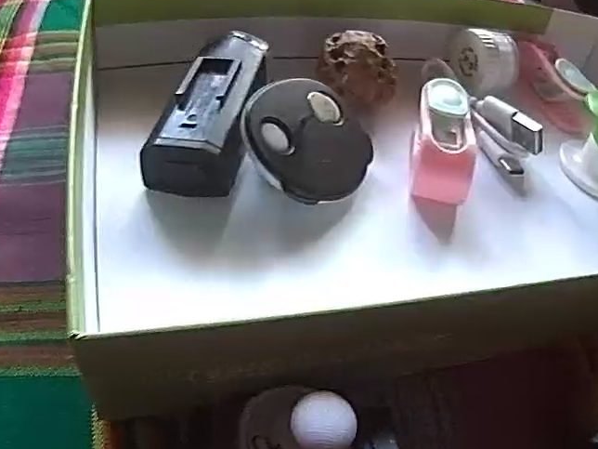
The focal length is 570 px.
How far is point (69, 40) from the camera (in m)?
0.218
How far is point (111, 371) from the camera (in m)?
0.106
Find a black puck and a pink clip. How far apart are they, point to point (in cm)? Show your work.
Black puck: pixel (305, 141), depth ≈ 16.5 cm
Pink clip: pixel (443, 143), depth ≈ 17.6 cm
Difference across the image ≈ 4.5 cm
Depth difference = 17.6 − 16.5 = 1.1 cm
Total distance = √(difference across the image² + depth difference²) = √(4.5² + 1.1²) = 4.6 cm
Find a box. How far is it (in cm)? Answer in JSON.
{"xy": [383, 336], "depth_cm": 11.9}
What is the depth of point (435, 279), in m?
0.163
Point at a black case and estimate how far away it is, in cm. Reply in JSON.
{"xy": [203, 113], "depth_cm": 16.2}
